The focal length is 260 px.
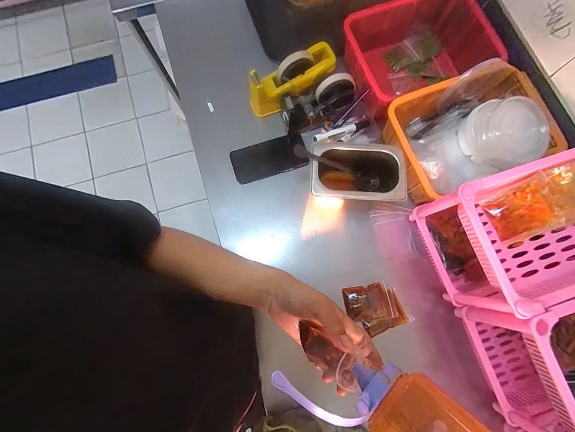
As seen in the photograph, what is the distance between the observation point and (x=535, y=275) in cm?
42.2

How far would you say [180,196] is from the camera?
1716mm

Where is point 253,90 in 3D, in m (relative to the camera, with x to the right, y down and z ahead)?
(-0.070, -0.258, 0.543)

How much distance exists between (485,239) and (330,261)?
268 mm

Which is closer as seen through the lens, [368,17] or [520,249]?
[520,249]

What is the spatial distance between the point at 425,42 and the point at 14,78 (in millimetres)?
2434

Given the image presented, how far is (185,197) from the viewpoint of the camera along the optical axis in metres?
1.728

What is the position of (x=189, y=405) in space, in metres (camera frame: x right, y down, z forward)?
(-0.155, 0.299, 0.418)

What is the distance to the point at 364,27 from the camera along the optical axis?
1.995 feet

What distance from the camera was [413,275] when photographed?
0.563m

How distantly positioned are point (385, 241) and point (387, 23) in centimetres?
50.1

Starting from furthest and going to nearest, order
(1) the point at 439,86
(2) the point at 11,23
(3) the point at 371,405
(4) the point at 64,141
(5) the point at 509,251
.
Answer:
1. (2) the point at 11,23
2. (4) the point at 64,141
3. (1) the point at 439,86
4. (5) the point at 509,251
5. (3) the point at 371,405

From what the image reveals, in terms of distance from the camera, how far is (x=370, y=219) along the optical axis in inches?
22.45

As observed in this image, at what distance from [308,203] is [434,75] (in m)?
0.433

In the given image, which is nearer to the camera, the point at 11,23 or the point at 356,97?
the point at 356,97

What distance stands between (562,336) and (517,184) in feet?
0.748

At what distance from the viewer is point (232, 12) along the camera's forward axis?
2.588 ft

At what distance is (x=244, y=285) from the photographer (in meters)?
0.358

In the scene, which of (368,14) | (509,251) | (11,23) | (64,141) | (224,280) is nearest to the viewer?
(224,280)

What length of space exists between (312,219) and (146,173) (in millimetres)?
1367

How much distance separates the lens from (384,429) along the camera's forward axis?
22.7 centimetres

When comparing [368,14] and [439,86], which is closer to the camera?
[439,86]

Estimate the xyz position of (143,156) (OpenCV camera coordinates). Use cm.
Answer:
(-83.0, -34.5, 152.2)
